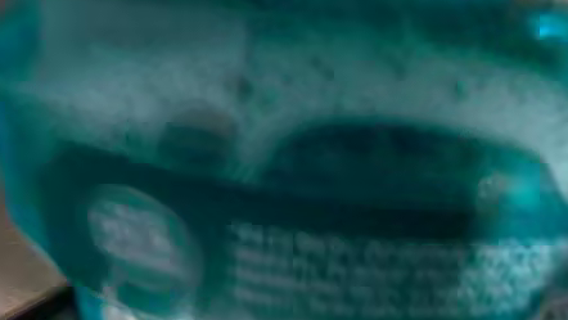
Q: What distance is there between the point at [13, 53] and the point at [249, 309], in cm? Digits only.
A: 5.3
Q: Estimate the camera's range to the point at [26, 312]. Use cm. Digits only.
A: 7.4
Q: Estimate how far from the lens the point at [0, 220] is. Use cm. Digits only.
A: 8.8
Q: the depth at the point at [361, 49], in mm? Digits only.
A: 60
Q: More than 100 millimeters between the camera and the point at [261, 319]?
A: no
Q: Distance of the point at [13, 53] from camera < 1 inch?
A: no
